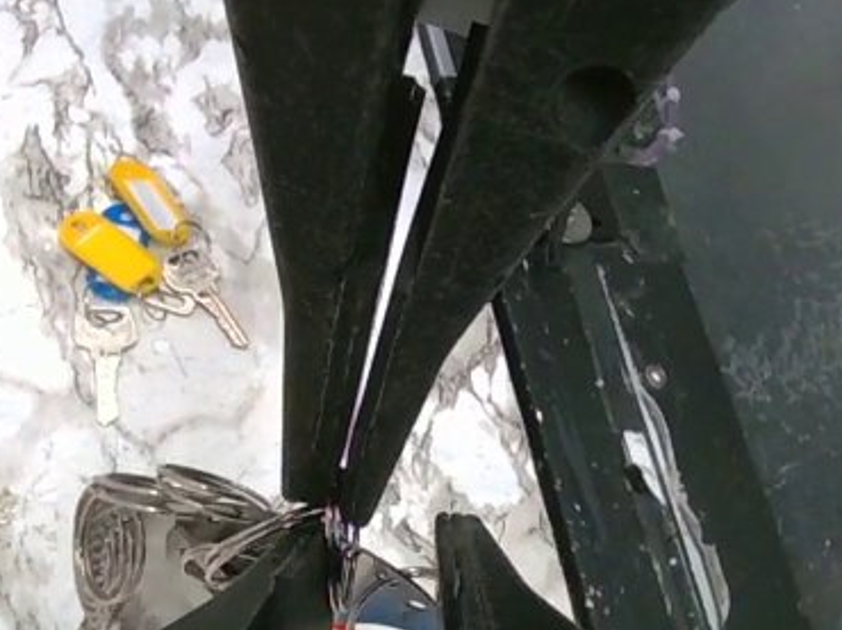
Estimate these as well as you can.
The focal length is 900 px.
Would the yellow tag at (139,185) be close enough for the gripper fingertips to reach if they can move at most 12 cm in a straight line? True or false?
False
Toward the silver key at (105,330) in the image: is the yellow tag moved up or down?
Down
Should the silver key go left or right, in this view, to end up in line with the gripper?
Right
